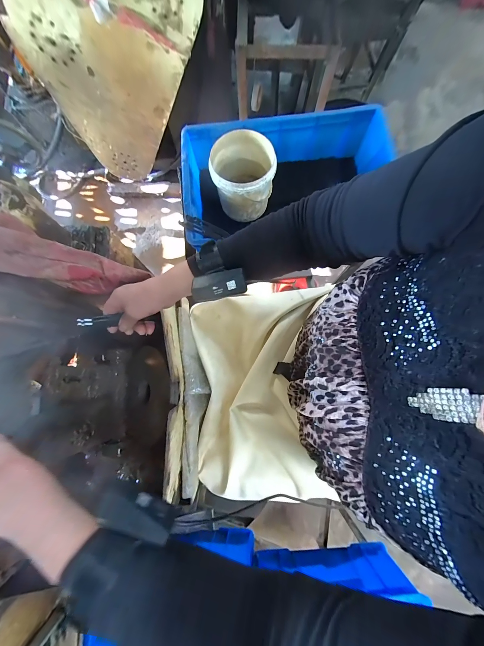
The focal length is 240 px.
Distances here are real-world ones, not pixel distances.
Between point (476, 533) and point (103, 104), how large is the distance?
4.524 ft

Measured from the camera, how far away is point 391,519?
7.20 inches

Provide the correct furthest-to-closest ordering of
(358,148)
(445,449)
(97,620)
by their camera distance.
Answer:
1. (358,148)
2. (97,620)
3. (445,449)

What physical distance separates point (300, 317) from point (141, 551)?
1.248 ft

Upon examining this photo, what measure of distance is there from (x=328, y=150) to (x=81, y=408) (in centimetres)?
89.7

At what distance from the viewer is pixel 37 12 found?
2.212 ft

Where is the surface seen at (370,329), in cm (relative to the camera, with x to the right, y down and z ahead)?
(11.5, 0.6, 21.0)

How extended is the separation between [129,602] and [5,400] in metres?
0.324

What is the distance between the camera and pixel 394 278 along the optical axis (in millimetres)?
219

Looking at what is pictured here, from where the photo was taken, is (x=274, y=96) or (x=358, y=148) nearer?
(x=358, y=148)

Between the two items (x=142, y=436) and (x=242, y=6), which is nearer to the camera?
(x=142, y=436)

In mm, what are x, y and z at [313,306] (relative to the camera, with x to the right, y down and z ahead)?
(136, -31, 446)

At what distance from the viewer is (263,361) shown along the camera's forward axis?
0.466 meters

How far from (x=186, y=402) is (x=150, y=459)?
0.551 ft

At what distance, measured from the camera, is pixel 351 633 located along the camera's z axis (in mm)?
150

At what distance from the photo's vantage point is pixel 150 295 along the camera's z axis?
0.348 meters

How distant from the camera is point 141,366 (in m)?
0.584

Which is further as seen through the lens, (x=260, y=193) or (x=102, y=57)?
(x=102, y=57)

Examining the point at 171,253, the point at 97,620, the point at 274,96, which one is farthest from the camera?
the point at 274,96

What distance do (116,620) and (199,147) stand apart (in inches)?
33.96

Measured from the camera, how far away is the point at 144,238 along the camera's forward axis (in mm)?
1384

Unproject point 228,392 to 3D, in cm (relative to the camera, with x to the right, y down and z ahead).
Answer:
(-3.0, 15.8, 53.3)

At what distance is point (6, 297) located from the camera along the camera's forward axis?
0.365 meters
